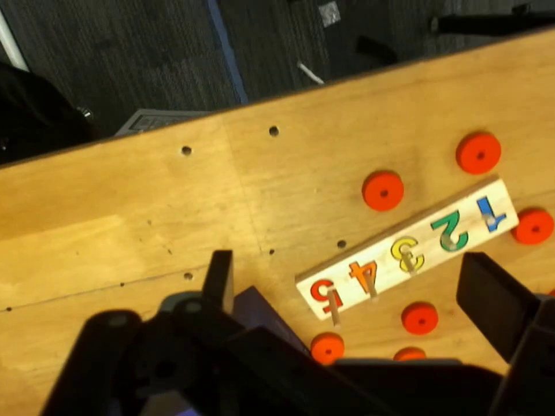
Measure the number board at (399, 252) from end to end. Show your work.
Physical span ≈ 21.6 cm
Endpoints: (306, 299), (510, 198)
Span in the image = √((510 - 306)² + (299 - 198)²) = 228 px
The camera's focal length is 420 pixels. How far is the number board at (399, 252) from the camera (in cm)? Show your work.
Distance = focal length · physical span / span in the image = 420 · 21.6 / 228 = 39.8 cm
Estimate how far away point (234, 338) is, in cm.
9.5
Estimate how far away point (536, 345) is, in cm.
9.3
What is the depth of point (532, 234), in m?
0.41
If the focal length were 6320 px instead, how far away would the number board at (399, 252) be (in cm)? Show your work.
Distance = focal length · physical span / span in the image = 6320 · 21.6 / 228 = 598.7 cm
